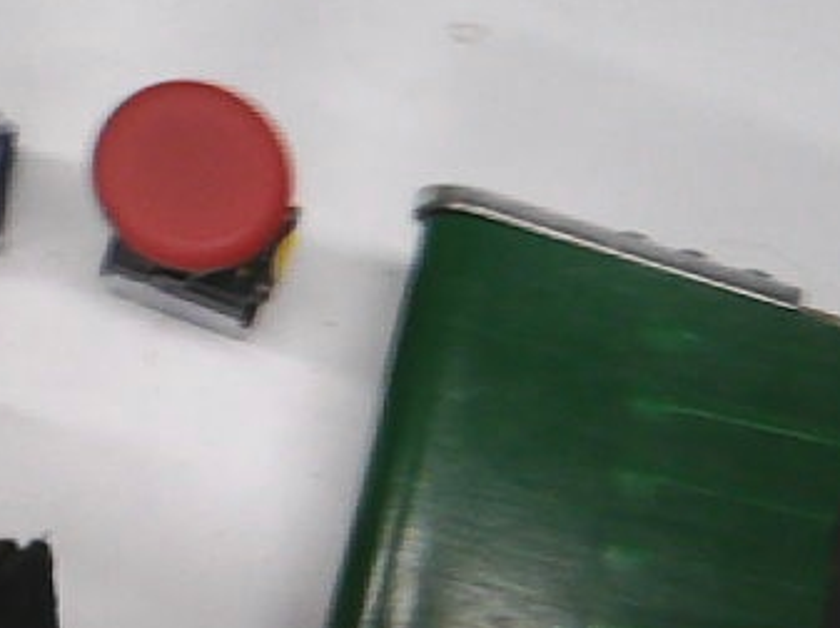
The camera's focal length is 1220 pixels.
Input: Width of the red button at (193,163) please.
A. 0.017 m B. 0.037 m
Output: B.
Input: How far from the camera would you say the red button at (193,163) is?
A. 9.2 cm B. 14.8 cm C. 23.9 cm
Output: C.
